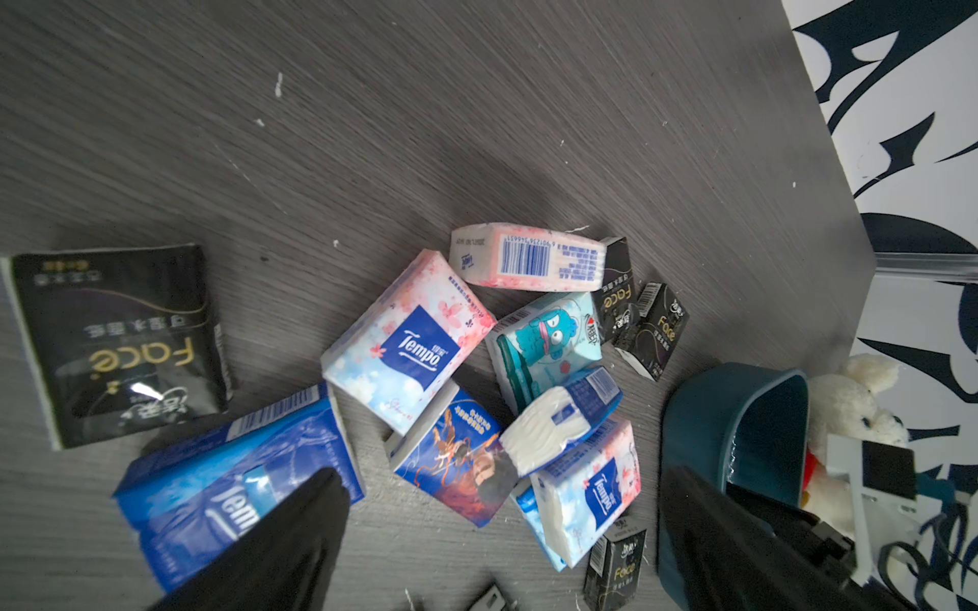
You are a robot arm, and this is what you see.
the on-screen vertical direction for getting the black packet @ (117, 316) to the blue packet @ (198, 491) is down
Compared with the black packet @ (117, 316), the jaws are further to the right in the image.
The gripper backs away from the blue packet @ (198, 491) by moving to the right.
